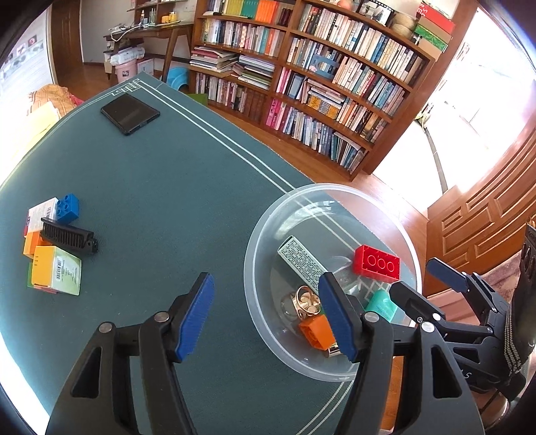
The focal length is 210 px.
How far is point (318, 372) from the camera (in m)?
0.143
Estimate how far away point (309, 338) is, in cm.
17.5
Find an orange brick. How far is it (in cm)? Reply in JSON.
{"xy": [317, 331], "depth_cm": 16.4}
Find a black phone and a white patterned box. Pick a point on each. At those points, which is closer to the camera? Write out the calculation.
Black phone: pixel (130, 113), depth ~ 28.9 cm
White patterned box: pixel (300, 263), depth ~ 19.9 cm
Comparison: 19.9 < 28.9
Closer: white patterned box
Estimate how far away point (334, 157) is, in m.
1.410
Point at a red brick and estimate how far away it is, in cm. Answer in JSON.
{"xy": [377, 267], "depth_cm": 21.5}
